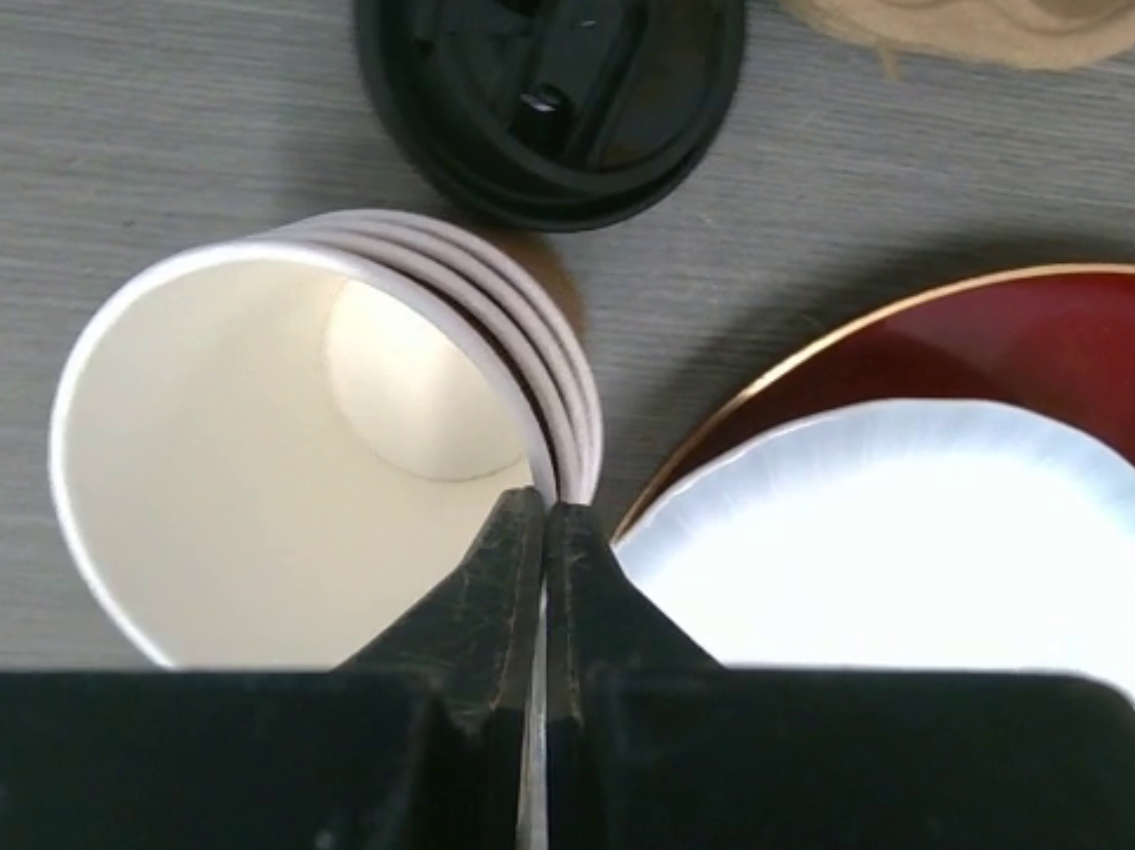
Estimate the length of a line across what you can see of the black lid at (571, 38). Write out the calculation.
Real size ≈ 8.4 cm
Opposite edges: (356, 38), (742, 38)
Apparent size = 742 − 356 = 386 px
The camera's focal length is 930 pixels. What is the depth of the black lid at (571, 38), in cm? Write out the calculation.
Distance from the camera = focal length × real size ÷ apparent size = 930 × 8.4 ÷ 386 = 20.2 cm
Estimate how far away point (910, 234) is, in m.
0.28
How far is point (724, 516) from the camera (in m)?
0.26
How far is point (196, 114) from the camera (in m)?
0.25
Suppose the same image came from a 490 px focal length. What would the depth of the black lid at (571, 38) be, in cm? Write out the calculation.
Distance from the camera = focal length × real size ÷ apparent size = 490 × 8.4 ÷ 386 = 10.7 cm
